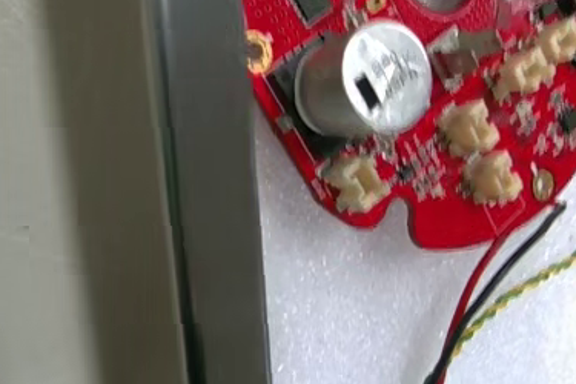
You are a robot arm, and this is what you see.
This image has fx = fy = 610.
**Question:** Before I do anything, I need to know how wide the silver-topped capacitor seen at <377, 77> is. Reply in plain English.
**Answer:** Something like 0.020 m.

